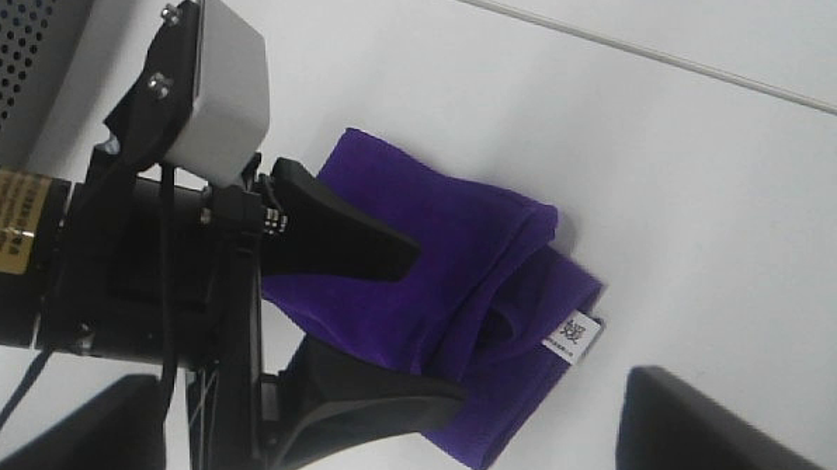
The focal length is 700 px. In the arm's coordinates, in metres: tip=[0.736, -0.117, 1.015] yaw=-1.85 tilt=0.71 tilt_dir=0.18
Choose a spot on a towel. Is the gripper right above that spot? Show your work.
Towel: at (486, 292)
Spot straight below the gripper: (559, 427)
Offset right in the image ~ -0.030 m
Offset up in the image ~ 0.067 m
Image right, in the arm's axes = (cos(yaw), sin(yaw)) = (cos(-1.85), sin(-1.85)) = (-0.276, -0.961)
Image up, in the arm's axes = (-sin(yaw), cos(yaw)) = (0.961, -0.276)
Move = offset right * image right + offset up * image up = -0.030 * (-0.276, -0.961) + 0.067 * (0.961, -0.276) = (0.073, 0.010) m
Goal = tip + move = (0.736, -0.117) + (0.073, 0.010) = (0.809, -0.107) m
Length of the move = sqrt(0.073**2 + 0.010**2) = 0.074 m
Lined up (within 0.02 m)? 0.074 >= 0.02, so no
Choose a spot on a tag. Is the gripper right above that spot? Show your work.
Tag: at (573, 337)
Spot straight below the gripper: (559, 427)
Offset right in the image ~ 0.011 m
Offset up in the image ~ 0.045 m
Image right, in the arm's axes = (cos(yaw), sin(yaw)) = (cos(-1.85), sin(-1.85)) = (-0.276, -0.961)
Image up, in the arm's axes = (-sin(yaw), cos(yaw)) = (0.961, -0.276)
Move = offset right * image right + offset up * image up = 0.011 * (-0.276, -0.961) + 0.045 * (0.961, -0.276) = (0.040, -0.023) m
Goal = tip + move = (0.736, -0.117) + (0.040, -0.023) = (0.776, -0.140) m
Length of the move = sqrt(0.040**2 + (-0.023)**2) = 0.046 m
Lined up (within 0.02 m)? 0.046 >= 0.02, so no
